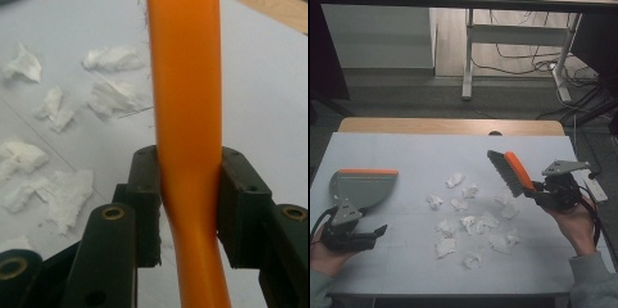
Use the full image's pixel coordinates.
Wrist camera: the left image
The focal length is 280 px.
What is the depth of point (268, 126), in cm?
25.6
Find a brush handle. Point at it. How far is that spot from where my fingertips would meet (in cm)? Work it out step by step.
Where the fingertips would meet: at (183, 175), depth ≈ 11.2 cm
Brush handle: at (185, 82), depth ≈ 8.4 cm
Ahead = object depth - fingertip depth = 8.4 - 11.2 = -2.8 cm
Right of the fingertips ≈ -0.2 cm
Down from the fingertips ≈ -3.0 cm
Distance = √(ahead² + right² + down²) = √((-2.8)² + (-0.2)² + (-3.0)²) = 4.1 cm
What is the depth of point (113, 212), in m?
0.074
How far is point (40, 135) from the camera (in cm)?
24.8
